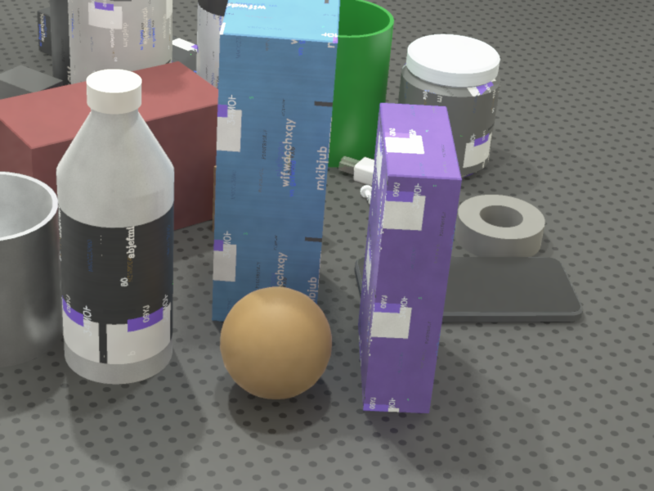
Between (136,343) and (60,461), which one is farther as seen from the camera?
(136,343)

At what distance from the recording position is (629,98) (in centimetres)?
119.8

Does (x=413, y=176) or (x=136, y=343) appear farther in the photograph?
(x=136, y=343)

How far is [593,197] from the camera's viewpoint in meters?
1.034

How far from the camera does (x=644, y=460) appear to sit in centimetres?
76.6

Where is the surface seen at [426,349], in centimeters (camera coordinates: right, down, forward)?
(5.8, 6.0, 76.3)

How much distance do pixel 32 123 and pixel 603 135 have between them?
1.657 ft

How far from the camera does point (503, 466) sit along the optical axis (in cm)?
75.3

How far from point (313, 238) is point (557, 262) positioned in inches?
8.10

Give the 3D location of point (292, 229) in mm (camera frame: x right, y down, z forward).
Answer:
(-22, -10, 817)

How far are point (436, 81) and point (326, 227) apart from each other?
0.144 metres

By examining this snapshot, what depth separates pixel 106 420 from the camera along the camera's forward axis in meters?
0.764

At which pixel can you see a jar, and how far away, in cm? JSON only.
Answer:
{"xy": [456, 87], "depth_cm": 100.1}

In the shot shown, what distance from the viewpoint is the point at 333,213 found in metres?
0.985

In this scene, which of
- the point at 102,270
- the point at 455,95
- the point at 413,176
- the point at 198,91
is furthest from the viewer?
the point at 455,95

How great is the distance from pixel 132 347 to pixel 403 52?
563 millimetres

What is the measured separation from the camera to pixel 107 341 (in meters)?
0.776

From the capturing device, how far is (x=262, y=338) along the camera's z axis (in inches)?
29.56
